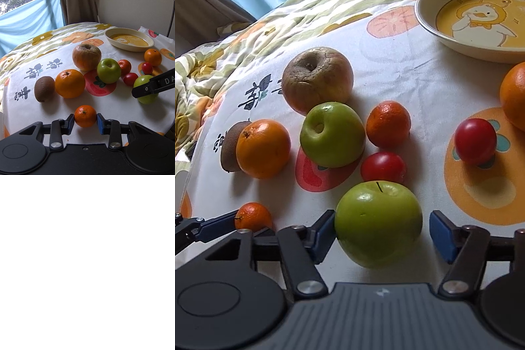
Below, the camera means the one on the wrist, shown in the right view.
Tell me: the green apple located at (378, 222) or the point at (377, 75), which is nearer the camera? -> the green apple located at (378, 222)
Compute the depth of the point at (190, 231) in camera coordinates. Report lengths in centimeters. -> 18.1 cm
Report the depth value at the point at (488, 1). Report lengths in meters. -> 0.219 m
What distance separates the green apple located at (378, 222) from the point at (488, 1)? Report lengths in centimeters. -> 30.7 cm
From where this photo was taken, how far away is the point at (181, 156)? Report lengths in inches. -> 32.4 in
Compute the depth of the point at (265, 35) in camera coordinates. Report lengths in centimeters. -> 94.1 cm
